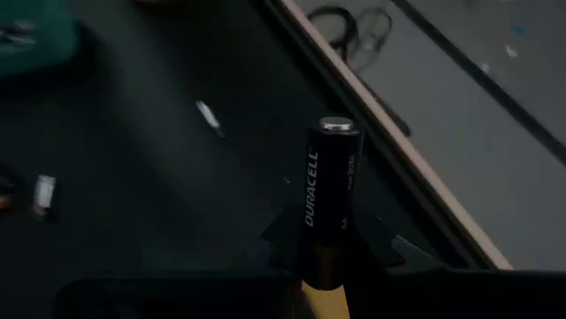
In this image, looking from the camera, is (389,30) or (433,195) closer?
(433,195)

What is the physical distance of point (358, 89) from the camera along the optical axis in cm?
29.7

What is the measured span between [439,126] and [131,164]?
4.179 ft

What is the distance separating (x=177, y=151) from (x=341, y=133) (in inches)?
10.10

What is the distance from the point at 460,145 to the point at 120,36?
1275 millimetres

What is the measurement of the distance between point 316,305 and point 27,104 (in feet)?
1.247

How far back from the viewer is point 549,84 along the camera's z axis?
4.306 feet

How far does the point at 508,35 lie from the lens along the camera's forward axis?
1.434 metres

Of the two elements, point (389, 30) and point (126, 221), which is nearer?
point (126, 221)

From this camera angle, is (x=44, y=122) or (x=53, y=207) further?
(x=44, y=122)

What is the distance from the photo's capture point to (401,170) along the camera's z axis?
261 millimetres

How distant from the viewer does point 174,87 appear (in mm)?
327

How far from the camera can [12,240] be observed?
0.264 m

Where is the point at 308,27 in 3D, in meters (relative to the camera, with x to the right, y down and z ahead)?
(0.026, -0.156, 0.334)

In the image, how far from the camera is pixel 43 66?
0.340 metres

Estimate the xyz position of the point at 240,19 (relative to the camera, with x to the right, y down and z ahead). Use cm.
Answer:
(-5.8, -18.1, 36.5)

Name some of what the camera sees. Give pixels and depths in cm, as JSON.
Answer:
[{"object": "battery", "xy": [329, 191], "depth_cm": 7.4}]

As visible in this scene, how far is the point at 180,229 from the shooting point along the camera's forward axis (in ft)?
0.864
